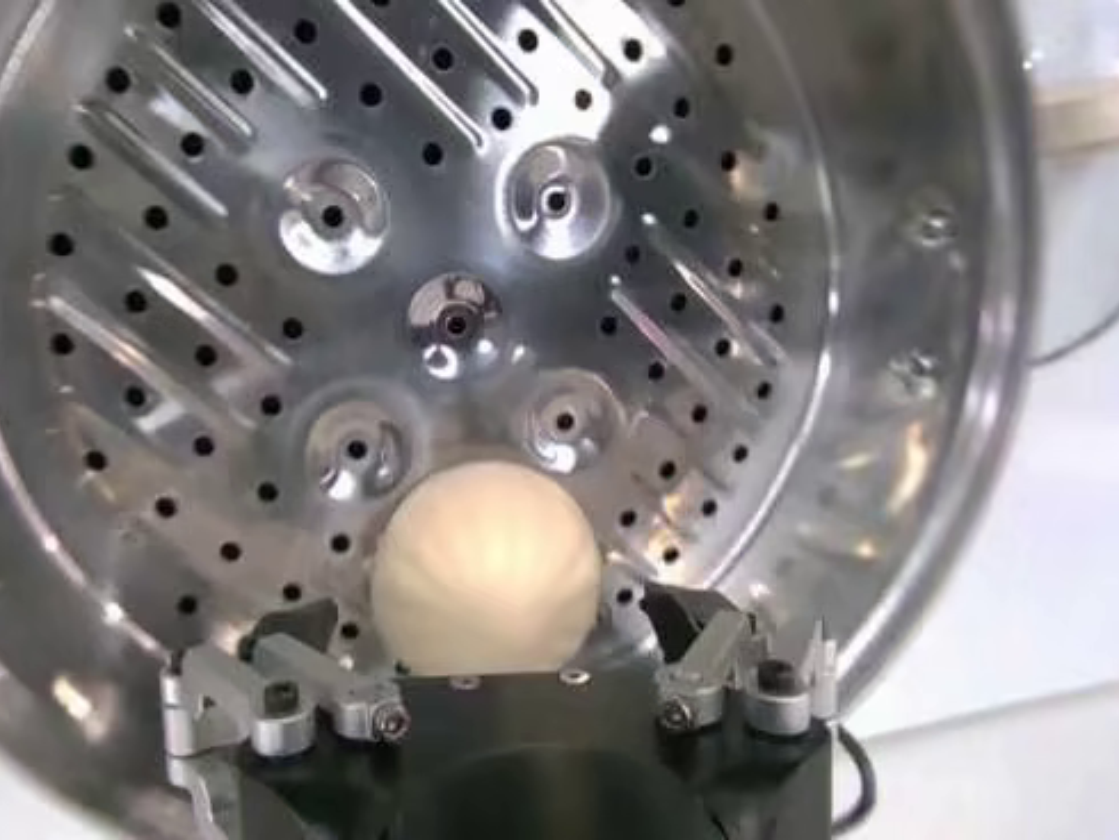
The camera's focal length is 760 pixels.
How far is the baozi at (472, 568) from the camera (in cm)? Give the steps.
Physical size ≈ 7.7 cm
Edges: (375, 568), (601, 568)
Size in the image = 601 - 375 = 226 px
Depth = focal length · physical size / size in the image = 760 · 7.7 / 226 = 25.9 cm
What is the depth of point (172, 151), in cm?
21.3
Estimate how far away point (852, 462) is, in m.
0.256
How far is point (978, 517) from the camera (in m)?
0.216
